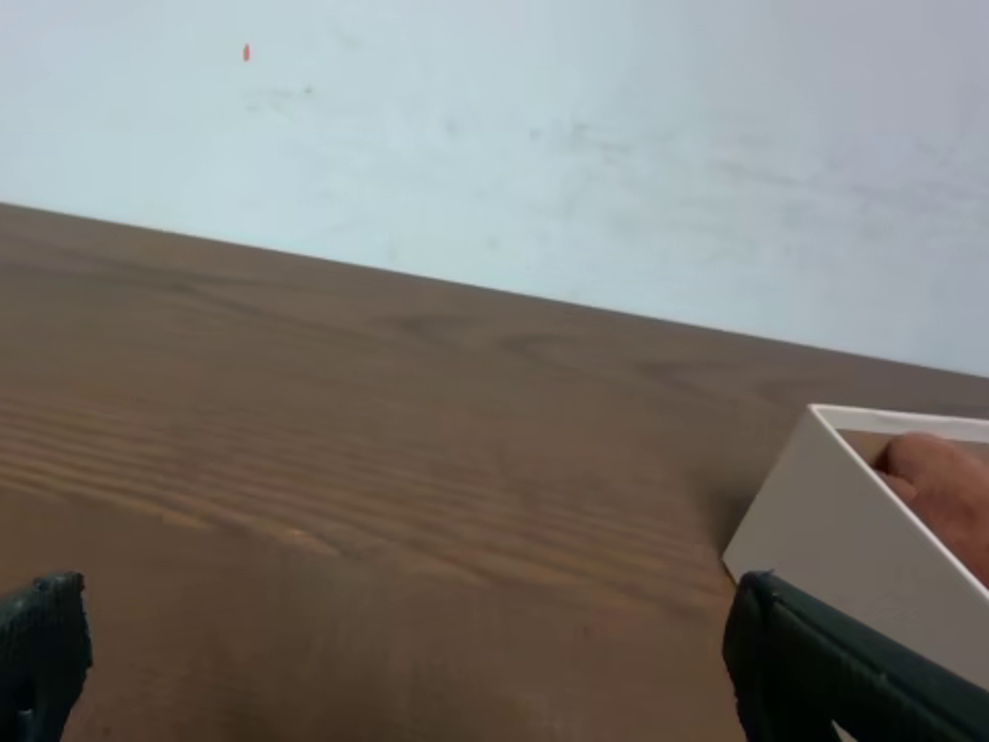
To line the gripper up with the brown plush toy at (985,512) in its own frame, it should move 23.8 cm to the right and 9.7 cm down.
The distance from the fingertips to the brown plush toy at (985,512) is 29.6 cm.
